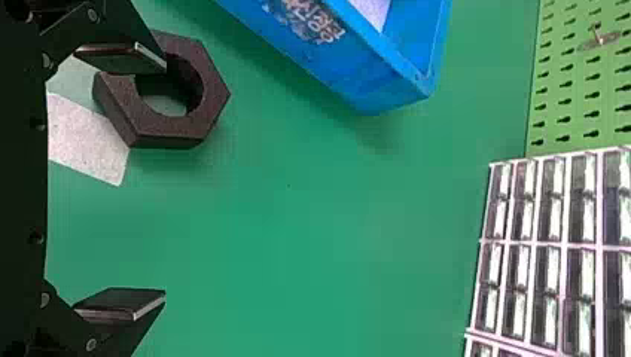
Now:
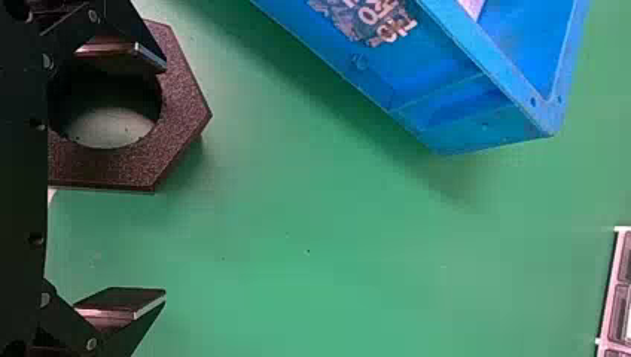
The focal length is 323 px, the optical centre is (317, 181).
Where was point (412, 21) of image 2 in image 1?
[342, 30]
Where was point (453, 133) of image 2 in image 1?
[373, 100]
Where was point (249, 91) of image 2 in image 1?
[237, 77]
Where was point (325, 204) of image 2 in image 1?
[294, 152]
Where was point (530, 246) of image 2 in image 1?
[432, 178]
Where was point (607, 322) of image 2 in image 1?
[484, 226]
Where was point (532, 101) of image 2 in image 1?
[415, 77]
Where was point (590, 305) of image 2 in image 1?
[473, 217]
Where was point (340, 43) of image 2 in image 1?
[295, 42]
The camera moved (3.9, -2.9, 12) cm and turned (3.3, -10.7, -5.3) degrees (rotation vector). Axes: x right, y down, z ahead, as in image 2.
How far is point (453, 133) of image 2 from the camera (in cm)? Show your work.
Same point in image 1: (373, 100)
Lens distortion: small
Without the rotation = (373, 100) rotated by (-3.3, 10.7, 5.3) degrees = (444, 124)
Shift in x = 444 - 453 = -9 px, too small to triangulate
Depth by eye ≈ 26.3 cm
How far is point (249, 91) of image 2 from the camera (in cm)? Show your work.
Same point in image 1: (237, 77)
Lens distortion: small
Without the rotation = (237, 77) rotated by (-3.3, 10.7, 5.3) degrees = (308, 96)
Shift in x = 308 - 249 = 59 px
Pixels from centre = 308 - 317 = -9 px
Depth = (focal length * move right - pixels from centre * move ahead) / shift = (323 * 3.9 - (-9) * 12) / 59 = (1259.7 - (-108)) / 59 = 1367.7 / 59 = 23.2 cm
